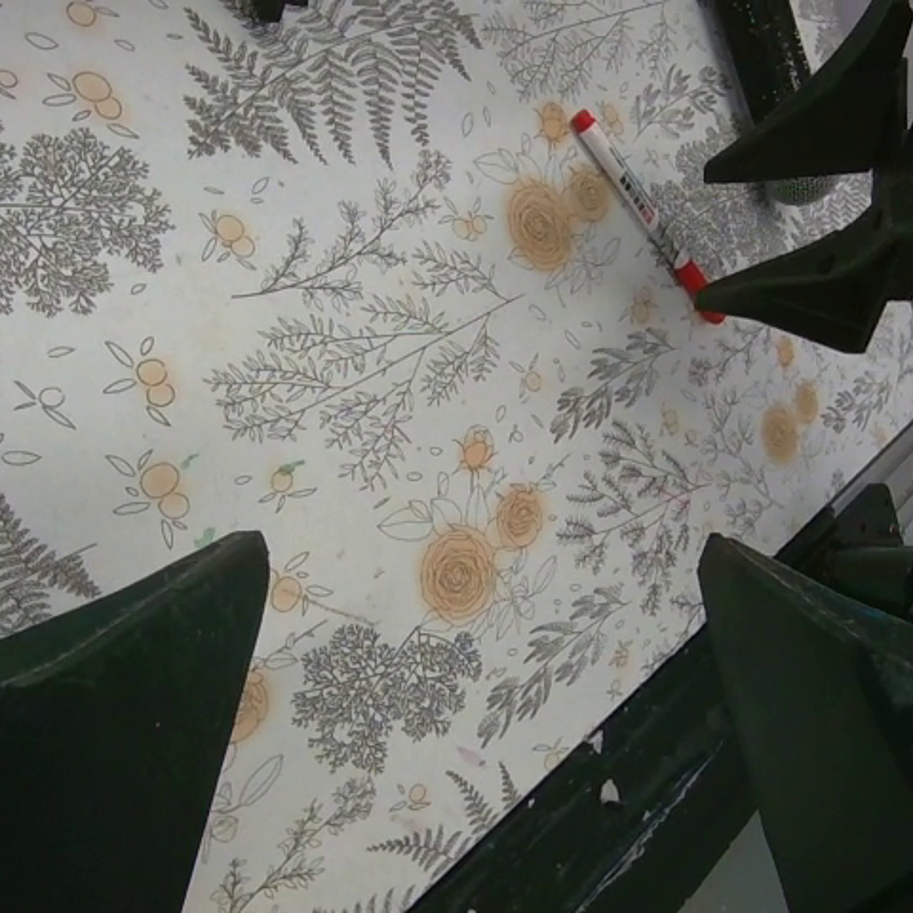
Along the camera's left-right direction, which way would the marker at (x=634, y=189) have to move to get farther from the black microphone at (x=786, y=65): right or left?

left

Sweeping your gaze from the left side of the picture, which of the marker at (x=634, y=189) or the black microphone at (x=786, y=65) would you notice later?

the black microphone

